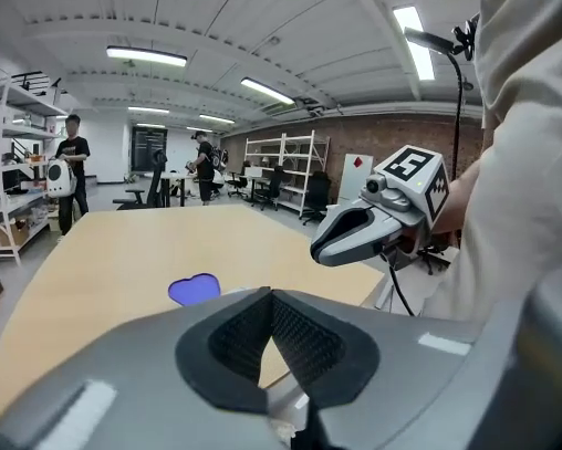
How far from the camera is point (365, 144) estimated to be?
323.0 centimetres

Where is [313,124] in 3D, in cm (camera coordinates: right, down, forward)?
(94.4, -277.7, 411.2)

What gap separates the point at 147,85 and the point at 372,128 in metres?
5.210

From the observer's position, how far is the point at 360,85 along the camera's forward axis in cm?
246.9

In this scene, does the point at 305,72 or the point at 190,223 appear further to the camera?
the point at 305,72

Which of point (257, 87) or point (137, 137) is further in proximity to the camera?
point (137, 137)

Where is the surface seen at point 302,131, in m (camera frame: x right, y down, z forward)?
(0.663, -2.736, 4.406)

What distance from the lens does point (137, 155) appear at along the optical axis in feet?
15.476

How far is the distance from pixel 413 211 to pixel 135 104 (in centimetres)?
685.4

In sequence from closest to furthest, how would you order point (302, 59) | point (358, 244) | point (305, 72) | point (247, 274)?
point (358, 244) < point (247, 274) < point (302, 59) < point (305, 72)

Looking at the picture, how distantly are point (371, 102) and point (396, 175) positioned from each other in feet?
14.597

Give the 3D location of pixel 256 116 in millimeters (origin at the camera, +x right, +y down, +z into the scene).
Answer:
(-802, -3633, 4856)

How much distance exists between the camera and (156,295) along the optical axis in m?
0.320

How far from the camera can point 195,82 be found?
2845mm

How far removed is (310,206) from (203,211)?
2.927 meters

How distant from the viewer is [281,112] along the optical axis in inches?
157.11

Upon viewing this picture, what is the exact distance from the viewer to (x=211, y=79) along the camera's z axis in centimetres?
274.2

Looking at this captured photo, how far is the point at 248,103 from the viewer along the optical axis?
13.255 feet

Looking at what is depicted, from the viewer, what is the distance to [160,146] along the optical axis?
16.145 ft

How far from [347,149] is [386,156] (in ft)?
3.036

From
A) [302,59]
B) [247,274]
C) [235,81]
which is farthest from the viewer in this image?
[235,81]

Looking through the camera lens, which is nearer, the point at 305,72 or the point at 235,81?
the point at 305,72

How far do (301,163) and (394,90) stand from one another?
9.623 feet
